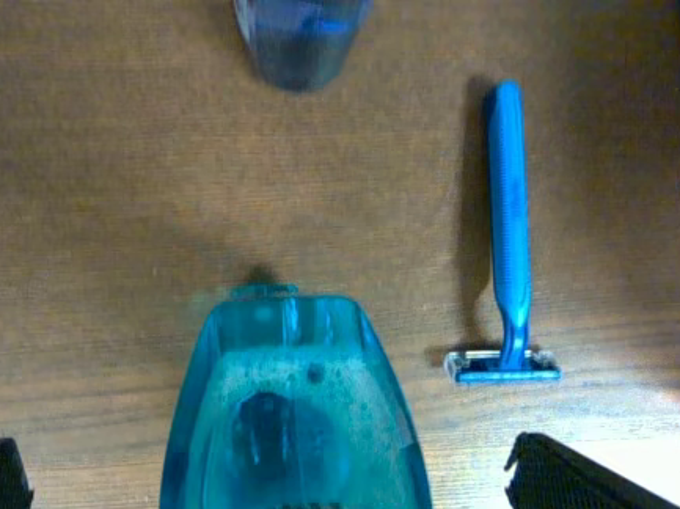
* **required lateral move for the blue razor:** Right.
